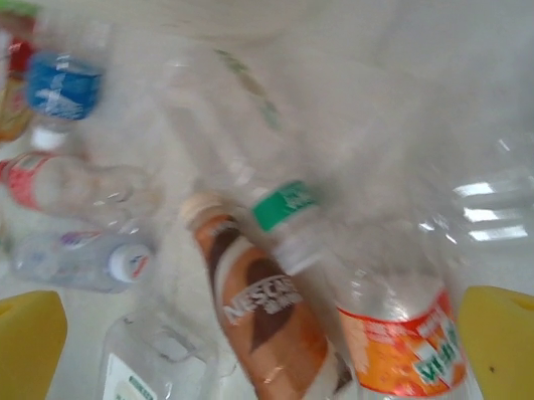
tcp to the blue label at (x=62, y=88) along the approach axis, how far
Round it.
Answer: 28 cm
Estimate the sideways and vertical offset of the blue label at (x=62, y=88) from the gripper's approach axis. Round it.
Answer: left: 18 cm / down: 3 cm
